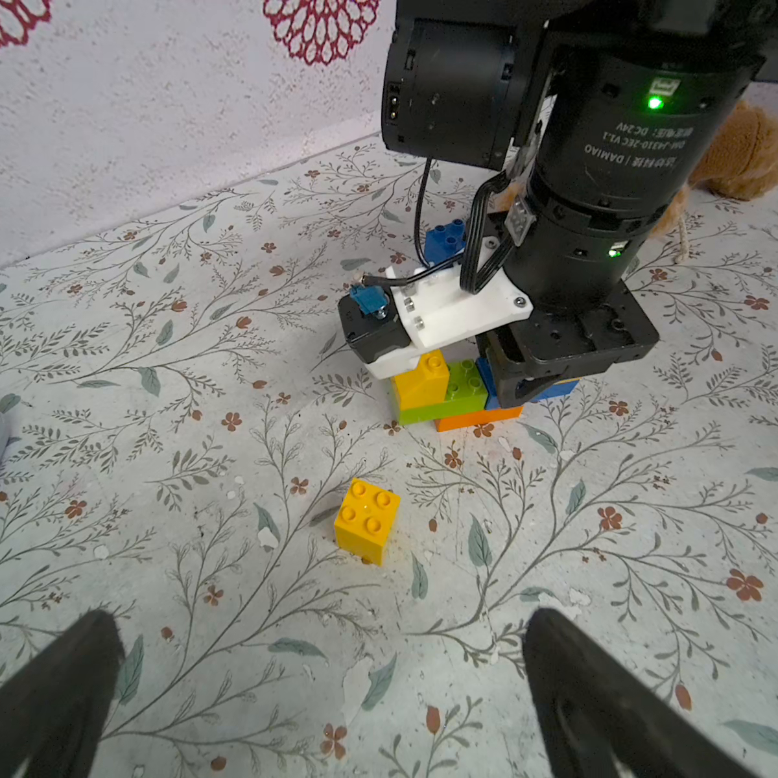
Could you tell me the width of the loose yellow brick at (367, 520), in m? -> 0.033
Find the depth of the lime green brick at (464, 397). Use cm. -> 27.0
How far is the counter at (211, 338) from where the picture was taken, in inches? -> 15.9
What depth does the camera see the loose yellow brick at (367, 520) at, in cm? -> 26.1
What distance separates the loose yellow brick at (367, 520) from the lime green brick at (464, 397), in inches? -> 3.6
